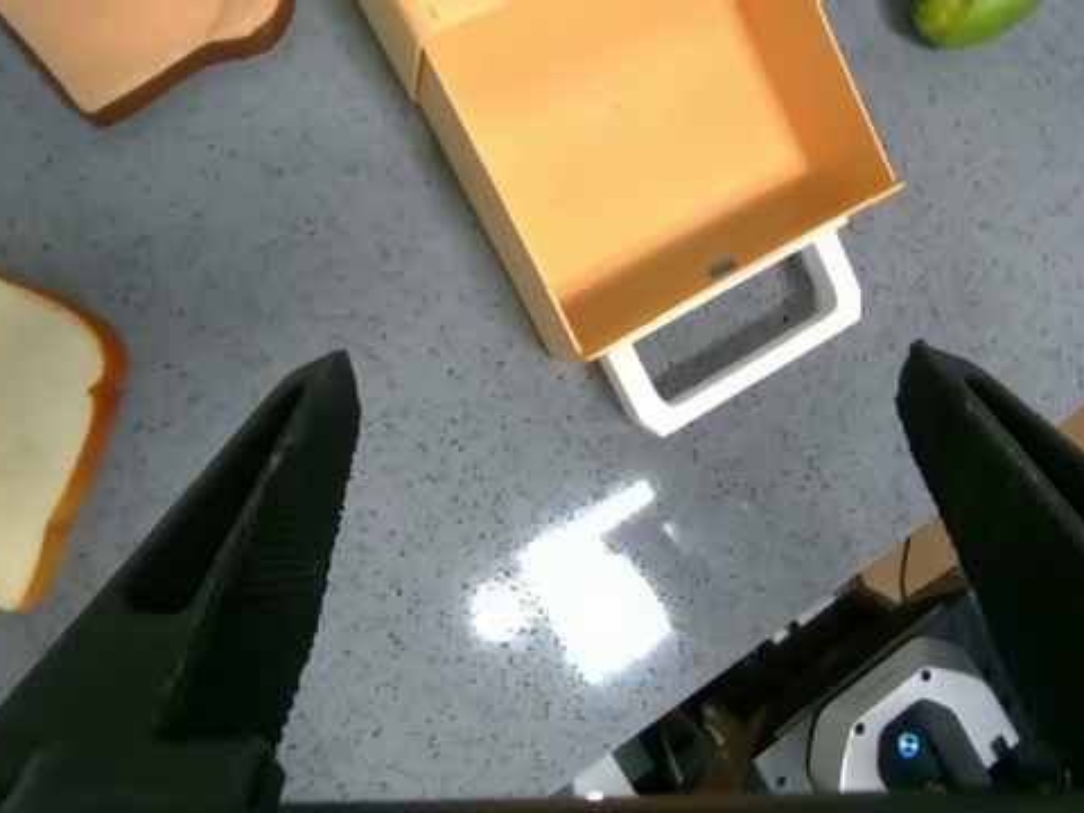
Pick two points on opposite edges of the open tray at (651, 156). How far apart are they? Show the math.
True span ≈ 20.3 cm
Opposite edges: (486, 233), (837, 43)
Span in the image = √((837 − 486)² + (233 − 43)²) = 399 px
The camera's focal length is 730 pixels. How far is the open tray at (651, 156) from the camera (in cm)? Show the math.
Distance = focal length × true span / span in the image = 730 × 20.3 / 399 = 37.1 cm
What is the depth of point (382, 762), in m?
0.37
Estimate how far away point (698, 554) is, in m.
0.41
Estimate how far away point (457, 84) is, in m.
0.37
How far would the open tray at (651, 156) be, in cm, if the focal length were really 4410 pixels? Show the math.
Distance = focal length × true span / span in the image = 4410 × 20.3 / 399 = 224.4 cm
